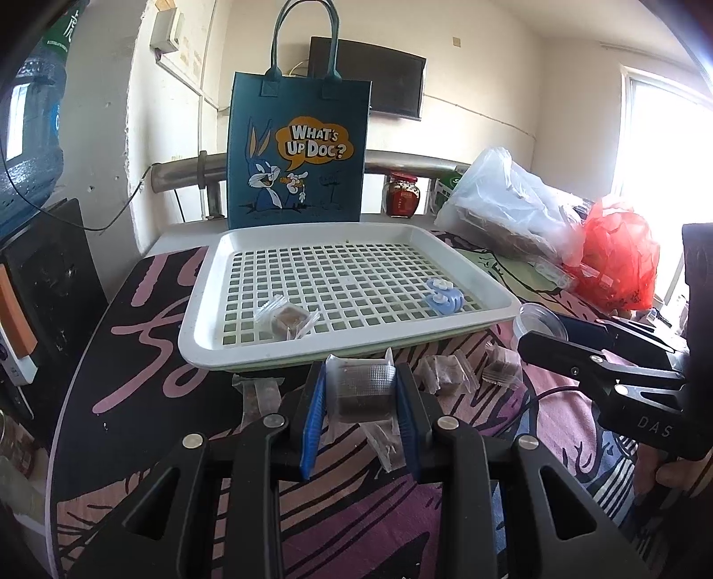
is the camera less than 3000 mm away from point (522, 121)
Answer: yes
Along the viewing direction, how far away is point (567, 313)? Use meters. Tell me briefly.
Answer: The estimated depth of point (567, 313) from the camera is 0.311 m.
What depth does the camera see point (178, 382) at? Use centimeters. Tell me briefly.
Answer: Seen from the camera, point (178, 382) lies at a depth of 17.1 cm.
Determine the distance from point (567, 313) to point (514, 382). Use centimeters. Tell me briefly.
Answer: The vector from point (567, 313) to point (514, 382) has a length of 21.1 cm.
